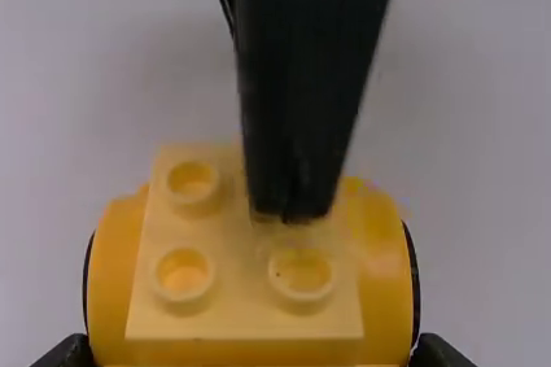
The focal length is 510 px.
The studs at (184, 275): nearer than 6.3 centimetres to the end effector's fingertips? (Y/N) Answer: Y.
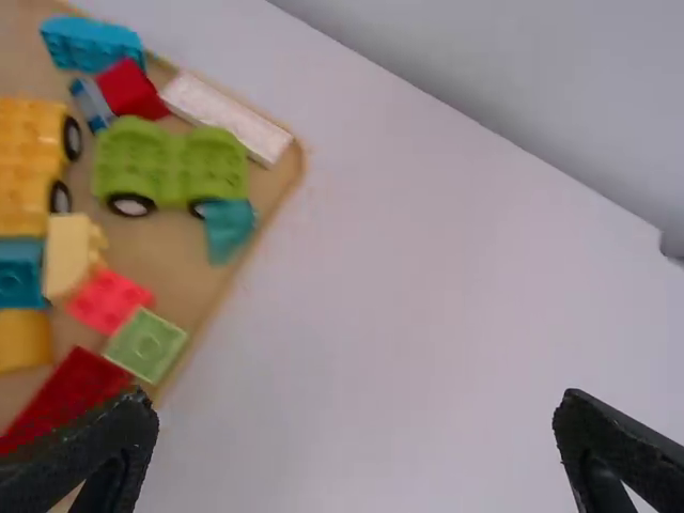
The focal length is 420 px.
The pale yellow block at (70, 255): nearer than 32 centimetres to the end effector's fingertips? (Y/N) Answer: Y.
